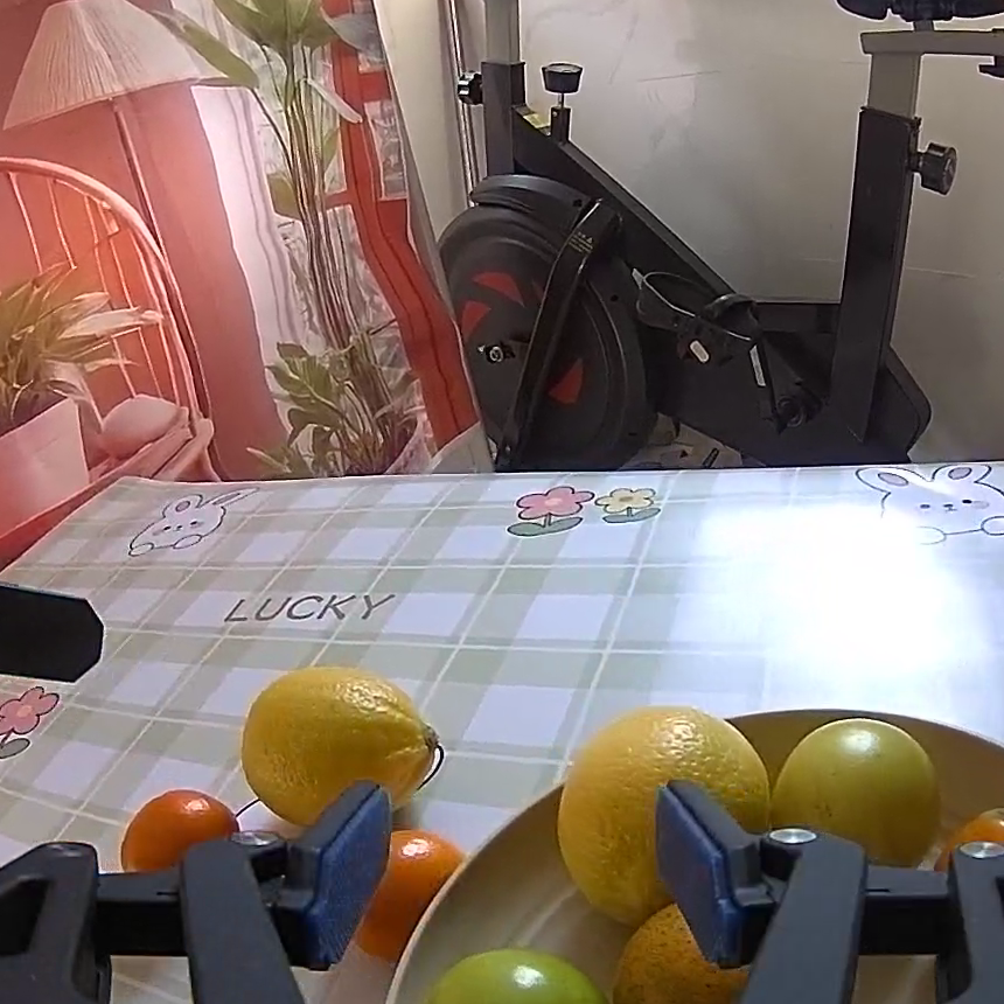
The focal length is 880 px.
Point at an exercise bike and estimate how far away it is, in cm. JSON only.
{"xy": [597, 327], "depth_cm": 116.1}
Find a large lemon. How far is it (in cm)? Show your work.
Pixel: (636, 753)
Edges: (568, 867), (740, 734)
Apparent span = sqrt((740 - 568)^2 + (867 - 734)^2) = 217 px
True span ≈ 5.4 cm
Distance from the camera = focal length * true span / apparent span = 880 * 5.4 / 217 = 21.9 cm
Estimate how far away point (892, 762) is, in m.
0.20
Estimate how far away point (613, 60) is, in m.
1.21
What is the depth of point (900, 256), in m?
0.82
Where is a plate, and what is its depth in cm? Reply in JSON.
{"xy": [513, 896], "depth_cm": 22.9}
